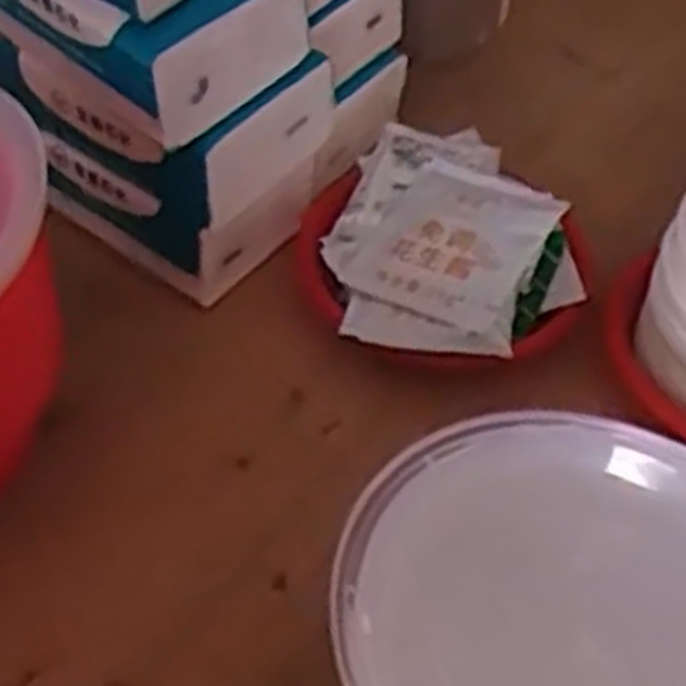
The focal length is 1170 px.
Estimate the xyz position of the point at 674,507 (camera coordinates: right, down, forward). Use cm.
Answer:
(11.9, 5.8, 44.8)

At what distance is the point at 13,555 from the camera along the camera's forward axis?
0.500 meters

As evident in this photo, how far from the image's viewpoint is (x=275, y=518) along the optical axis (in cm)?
51.6

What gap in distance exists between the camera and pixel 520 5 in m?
0.813

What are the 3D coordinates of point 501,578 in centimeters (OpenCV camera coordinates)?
(5.4, 8.1, 42.8)

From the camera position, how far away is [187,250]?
57.6cm

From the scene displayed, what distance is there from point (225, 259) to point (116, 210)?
0.068 metres

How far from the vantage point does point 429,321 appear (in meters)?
0.553

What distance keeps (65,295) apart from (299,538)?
20.2cm

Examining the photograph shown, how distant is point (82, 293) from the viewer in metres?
0.618

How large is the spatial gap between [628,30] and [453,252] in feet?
1.095

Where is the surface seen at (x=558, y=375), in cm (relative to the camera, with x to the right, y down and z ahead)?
(9.6, 1.3, 54.5)

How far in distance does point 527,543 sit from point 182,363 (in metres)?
0.206

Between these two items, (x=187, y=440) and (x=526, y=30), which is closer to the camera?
(x=187, y=440)

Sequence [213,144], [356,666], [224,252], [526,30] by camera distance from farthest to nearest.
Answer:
[526,30]
[224,252]
[213,144]
[356,666]

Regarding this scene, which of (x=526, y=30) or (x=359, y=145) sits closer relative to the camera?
(x=359, y=145)

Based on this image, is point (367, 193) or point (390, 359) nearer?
point (390, 359)

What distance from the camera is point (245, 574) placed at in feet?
1.633

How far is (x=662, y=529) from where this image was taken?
1.449 ft

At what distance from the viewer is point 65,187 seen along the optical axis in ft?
2.007

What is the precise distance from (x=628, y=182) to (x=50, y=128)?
0.327 metres

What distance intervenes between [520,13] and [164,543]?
0.477 meters

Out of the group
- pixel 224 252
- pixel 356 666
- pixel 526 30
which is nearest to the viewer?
pixel 356 666
